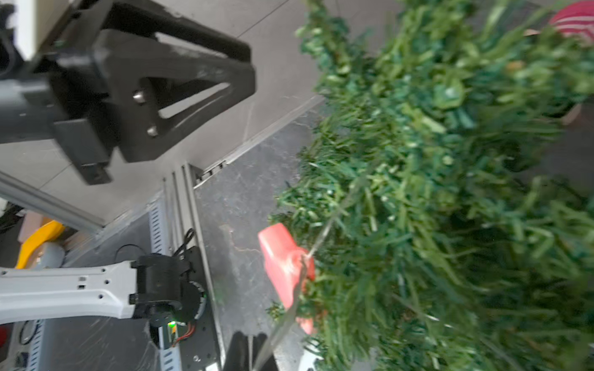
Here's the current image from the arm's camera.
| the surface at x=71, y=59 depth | 4 in. |
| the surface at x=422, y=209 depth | 5 in. |
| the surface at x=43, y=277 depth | 13 in. |
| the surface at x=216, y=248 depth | 21 in. |
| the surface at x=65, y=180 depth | 22 in. |
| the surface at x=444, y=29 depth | 3 in. |
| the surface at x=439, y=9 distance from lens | 3 in. |
